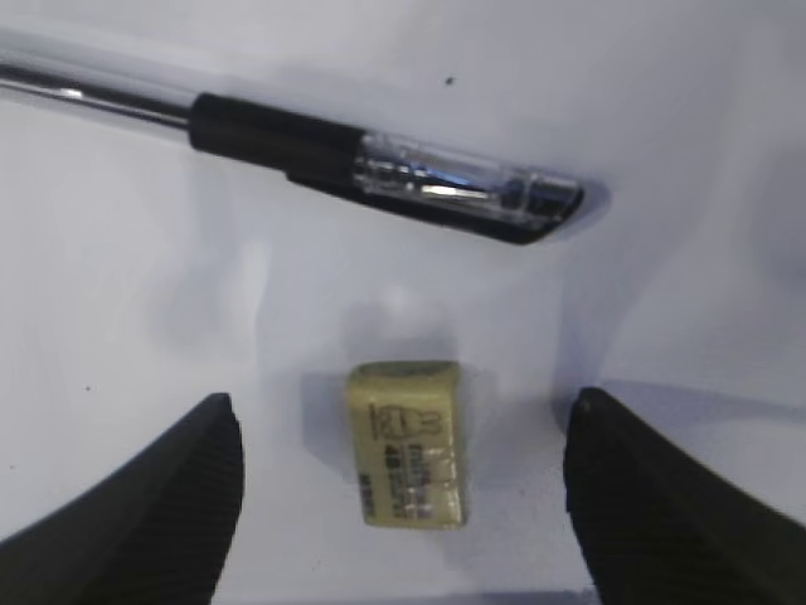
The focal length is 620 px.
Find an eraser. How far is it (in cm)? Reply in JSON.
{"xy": [409, 440], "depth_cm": 11.9}
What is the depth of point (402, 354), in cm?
12.7
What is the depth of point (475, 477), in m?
0.134
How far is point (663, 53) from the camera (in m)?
0.100
